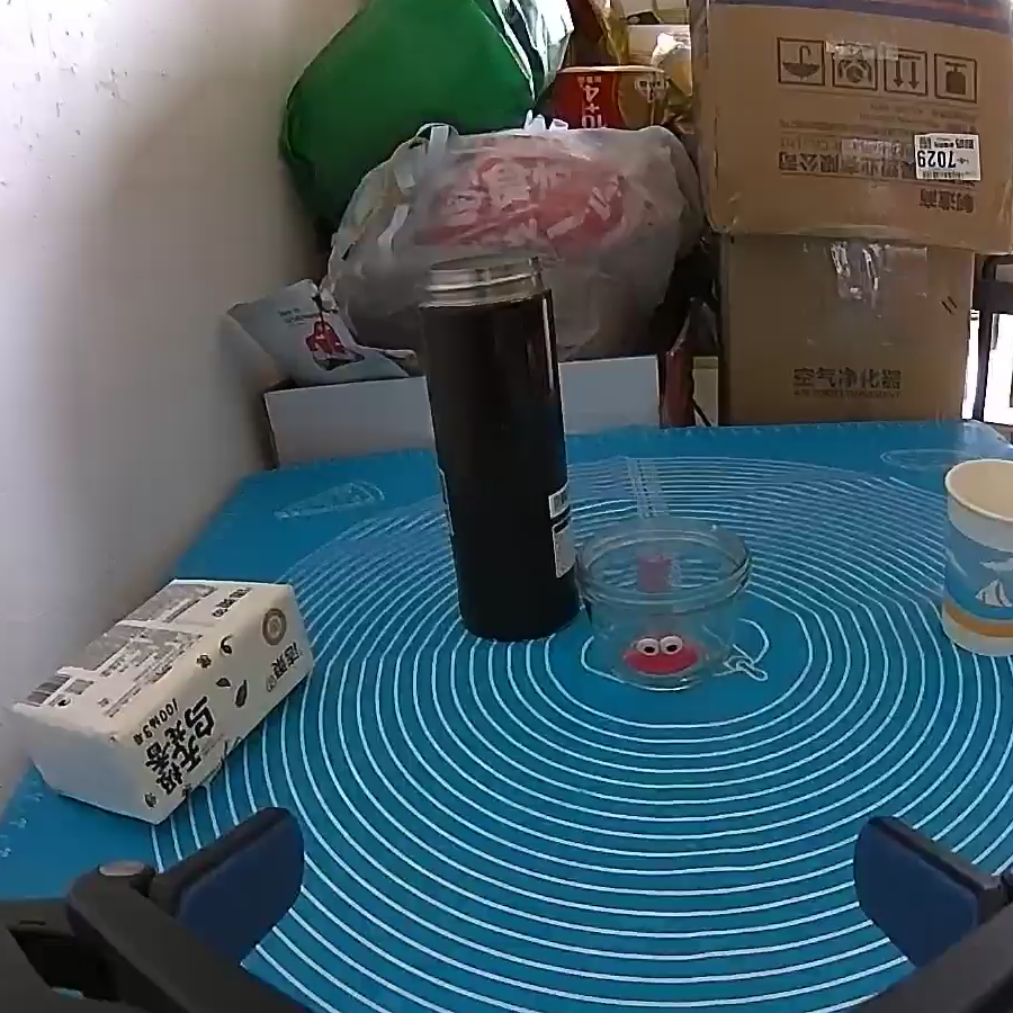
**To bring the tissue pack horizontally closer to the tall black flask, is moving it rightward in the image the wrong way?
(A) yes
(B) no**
B

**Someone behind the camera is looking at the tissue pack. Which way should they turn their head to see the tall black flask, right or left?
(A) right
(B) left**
A

